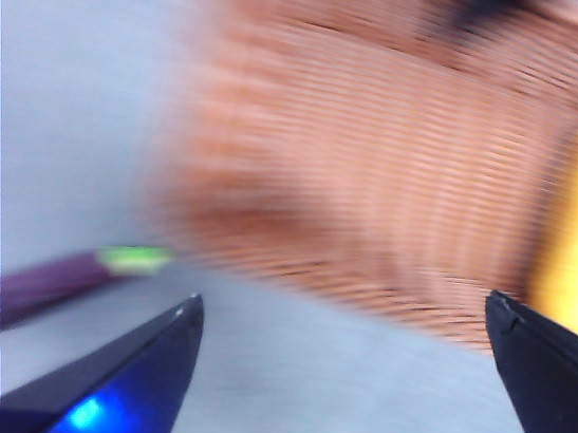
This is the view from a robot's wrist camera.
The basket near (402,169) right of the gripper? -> yep
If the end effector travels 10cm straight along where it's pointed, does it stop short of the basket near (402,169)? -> yep
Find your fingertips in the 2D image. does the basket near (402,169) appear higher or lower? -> higher
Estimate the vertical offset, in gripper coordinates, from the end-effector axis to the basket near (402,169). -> 2.1cm down
